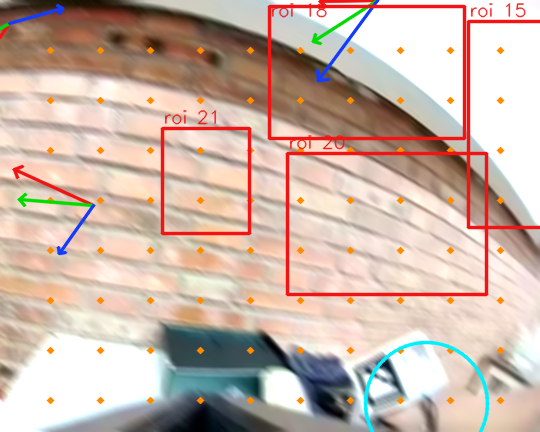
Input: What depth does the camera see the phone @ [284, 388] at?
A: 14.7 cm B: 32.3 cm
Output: B
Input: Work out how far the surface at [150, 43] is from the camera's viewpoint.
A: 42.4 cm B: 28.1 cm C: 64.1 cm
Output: A
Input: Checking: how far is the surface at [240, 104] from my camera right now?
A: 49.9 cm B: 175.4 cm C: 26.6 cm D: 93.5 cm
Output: A
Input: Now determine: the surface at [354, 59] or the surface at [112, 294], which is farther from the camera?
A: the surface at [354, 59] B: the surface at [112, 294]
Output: A
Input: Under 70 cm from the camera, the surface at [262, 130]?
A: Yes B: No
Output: A
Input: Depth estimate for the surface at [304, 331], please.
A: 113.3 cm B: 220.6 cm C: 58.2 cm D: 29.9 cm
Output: C
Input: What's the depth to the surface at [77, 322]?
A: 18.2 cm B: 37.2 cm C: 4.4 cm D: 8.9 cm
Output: B
